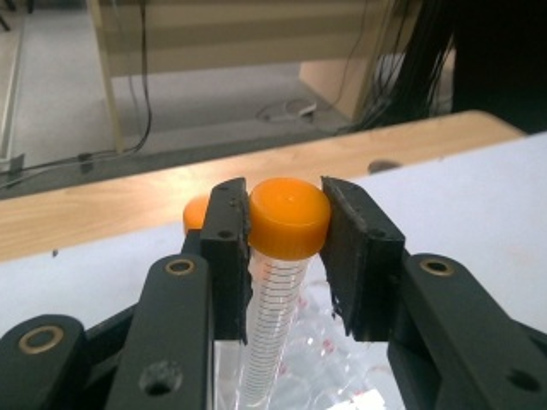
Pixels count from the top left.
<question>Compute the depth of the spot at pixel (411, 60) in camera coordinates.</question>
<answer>About 138.1 cm.</answer>
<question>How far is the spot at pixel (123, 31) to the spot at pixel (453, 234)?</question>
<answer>About 126.1 cm.</answer>
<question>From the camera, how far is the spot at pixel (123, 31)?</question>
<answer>About 121.5 cm.</answer>
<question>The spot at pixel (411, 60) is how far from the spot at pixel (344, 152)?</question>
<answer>About 110.9 cm.</answer>
